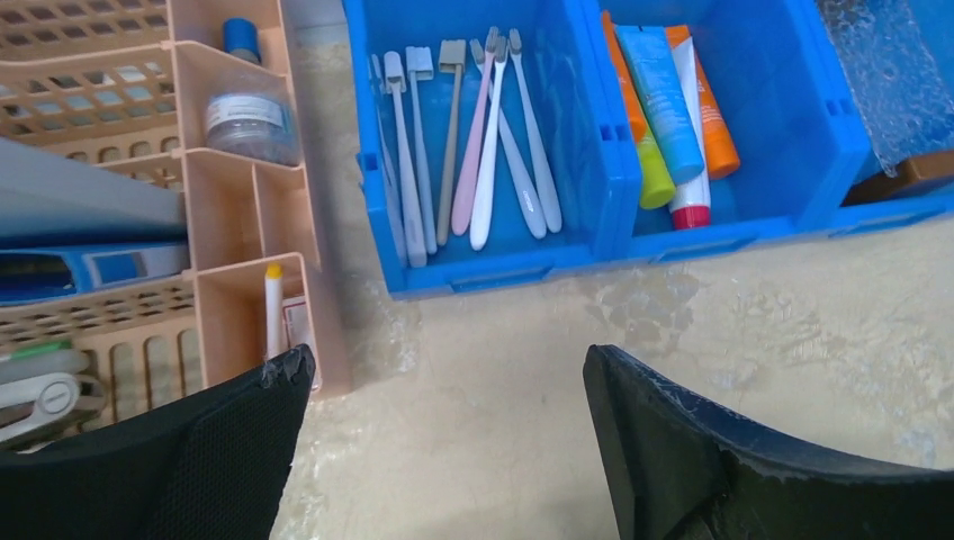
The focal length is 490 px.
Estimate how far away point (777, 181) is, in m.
0.357
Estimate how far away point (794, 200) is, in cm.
34.3
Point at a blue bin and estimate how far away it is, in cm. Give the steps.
Position in the image: (518, 259)
Opposite edges: (362, 150), (618, 123)
Size in the image = sqrt((618 - 362)^2 + (150 - 123)^2) = 257 px
Actual size ≈ 15.5 cm
Distance from the camera = focal length * actual size / size in the image = 490 * 15.5 / 257 = 29.6 cm
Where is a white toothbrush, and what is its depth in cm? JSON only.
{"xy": [538, 154], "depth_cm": 39.4}
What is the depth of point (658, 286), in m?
0.388
